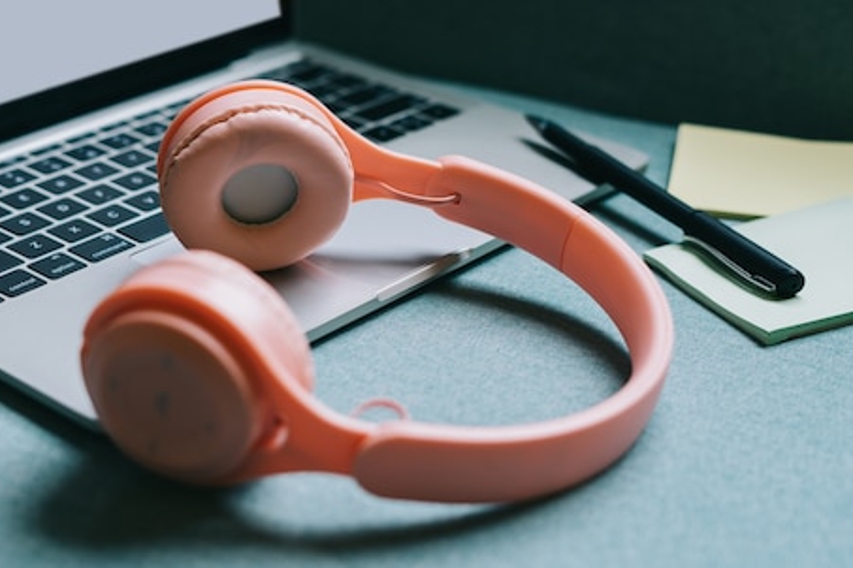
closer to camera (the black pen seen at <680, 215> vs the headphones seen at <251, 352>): headphones
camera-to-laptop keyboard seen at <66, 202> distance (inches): 28.5
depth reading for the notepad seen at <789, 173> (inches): 30.8
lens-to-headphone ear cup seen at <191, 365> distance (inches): 20.9
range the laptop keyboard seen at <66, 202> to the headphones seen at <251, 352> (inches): 8.6
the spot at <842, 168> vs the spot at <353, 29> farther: spot at <353, 29>
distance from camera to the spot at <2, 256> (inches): 26.7
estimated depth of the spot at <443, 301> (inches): 26.6
